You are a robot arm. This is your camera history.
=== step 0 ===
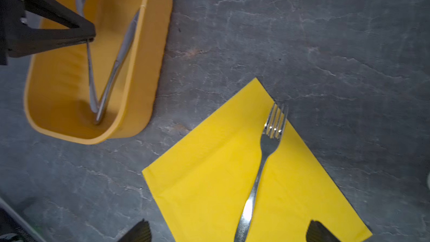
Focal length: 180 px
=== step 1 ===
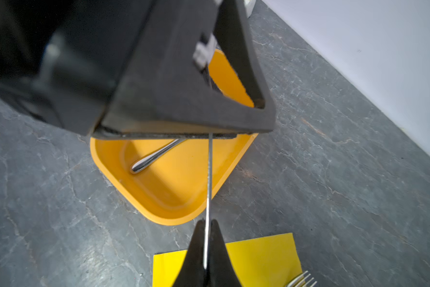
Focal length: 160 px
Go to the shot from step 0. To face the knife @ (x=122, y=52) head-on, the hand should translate 6.3 in left and 2.2 in up.
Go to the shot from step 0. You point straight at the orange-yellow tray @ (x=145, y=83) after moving 3.9 in left and 1.2 in up.
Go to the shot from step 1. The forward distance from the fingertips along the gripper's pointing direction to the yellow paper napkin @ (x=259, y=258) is 2.7 in.
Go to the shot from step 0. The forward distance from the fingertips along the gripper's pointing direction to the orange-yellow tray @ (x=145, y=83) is 6.6 in.
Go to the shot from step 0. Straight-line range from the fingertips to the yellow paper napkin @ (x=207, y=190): 5.7 in.
